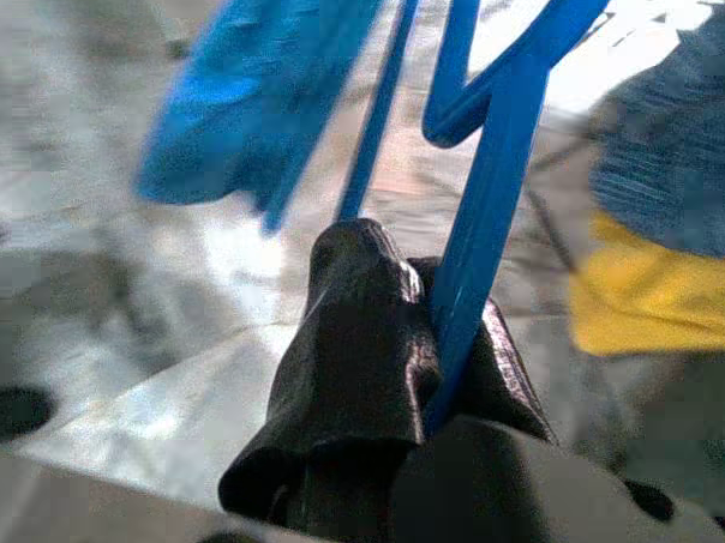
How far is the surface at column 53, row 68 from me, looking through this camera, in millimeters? 834 mm
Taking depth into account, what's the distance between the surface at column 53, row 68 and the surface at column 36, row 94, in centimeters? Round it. 5 cm
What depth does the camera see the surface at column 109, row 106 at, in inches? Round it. 33 in
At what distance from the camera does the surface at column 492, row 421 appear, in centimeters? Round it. 6 cm
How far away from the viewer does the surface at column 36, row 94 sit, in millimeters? 831 mm
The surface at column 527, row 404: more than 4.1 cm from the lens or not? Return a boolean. true
